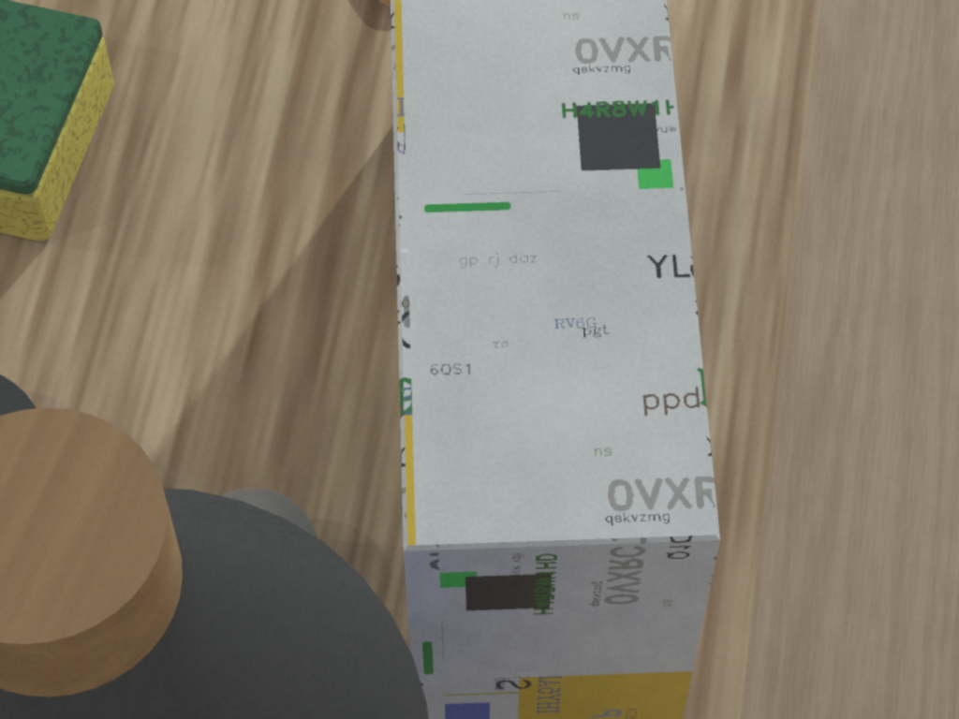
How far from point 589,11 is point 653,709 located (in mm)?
157

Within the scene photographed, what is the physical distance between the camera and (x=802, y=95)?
67.8 centimetres

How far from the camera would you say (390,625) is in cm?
34.0

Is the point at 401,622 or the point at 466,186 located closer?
the point at 466,186

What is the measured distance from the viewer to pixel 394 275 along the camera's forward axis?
0.65 metres

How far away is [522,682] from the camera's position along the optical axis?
1.652 ft

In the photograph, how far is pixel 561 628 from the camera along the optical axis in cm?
47.9

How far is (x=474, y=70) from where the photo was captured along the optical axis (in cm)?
49.9

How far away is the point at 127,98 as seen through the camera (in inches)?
26.66

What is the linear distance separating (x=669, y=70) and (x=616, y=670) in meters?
0.13

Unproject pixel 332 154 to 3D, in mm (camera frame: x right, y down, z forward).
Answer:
(-42, -59, 667)

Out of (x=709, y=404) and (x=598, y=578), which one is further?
(x=709, y=404)

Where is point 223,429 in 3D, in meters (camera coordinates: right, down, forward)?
(-0.069, 0.019, 0.622)

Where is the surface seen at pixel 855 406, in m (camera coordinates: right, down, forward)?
(0.245, 0.031, 1.500)

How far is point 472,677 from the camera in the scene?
50.0 cm

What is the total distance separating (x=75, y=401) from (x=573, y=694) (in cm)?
18.6

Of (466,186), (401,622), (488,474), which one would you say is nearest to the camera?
(488,474)

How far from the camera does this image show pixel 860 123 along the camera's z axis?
1613 millimetres

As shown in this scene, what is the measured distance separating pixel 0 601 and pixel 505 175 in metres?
0.24

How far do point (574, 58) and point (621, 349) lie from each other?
0.07 m

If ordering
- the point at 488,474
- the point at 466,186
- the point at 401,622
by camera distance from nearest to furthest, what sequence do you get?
the point at 488,474 → the point at 466,186 → the point at 401,622

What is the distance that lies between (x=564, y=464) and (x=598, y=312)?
0.117 feet
